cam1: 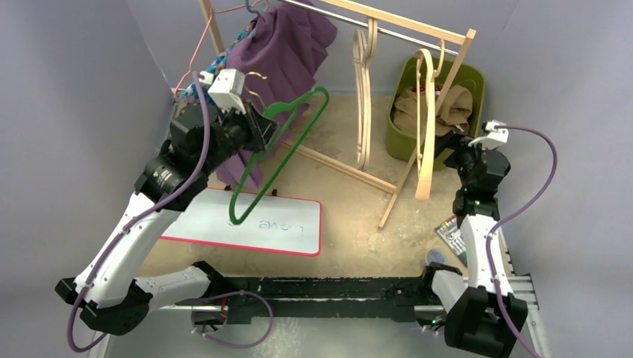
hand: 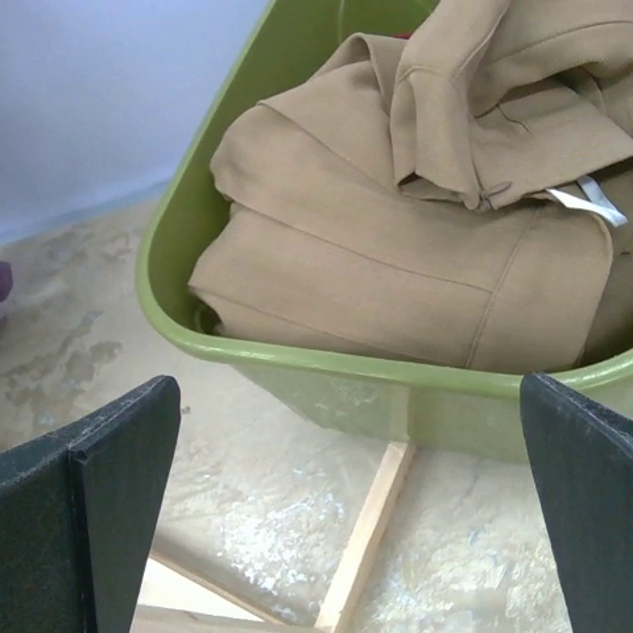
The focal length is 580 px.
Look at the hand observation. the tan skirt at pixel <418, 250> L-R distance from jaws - right 31 millimeters
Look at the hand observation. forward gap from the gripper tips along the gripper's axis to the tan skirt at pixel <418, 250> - 113 millimeters
